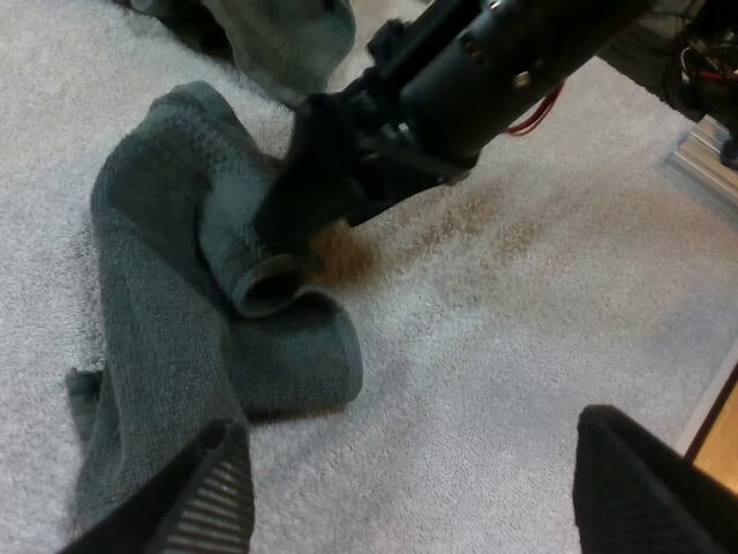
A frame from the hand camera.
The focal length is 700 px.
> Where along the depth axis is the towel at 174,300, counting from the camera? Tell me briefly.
Estimated at 33 cm.
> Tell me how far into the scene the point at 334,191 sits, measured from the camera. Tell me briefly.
Close to 29 cm.
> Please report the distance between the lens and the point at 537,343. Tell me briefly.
Looks like 43 cm.
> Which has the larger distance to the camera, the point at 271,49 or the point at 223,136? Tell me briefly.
the point at 271,49
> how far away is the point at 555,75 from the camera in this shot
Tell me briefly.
27 cm or so.
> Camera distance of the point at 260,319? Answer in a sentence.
That's 37 cm.
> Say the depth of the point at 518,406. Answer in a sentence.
I'd estimate 40 cm.
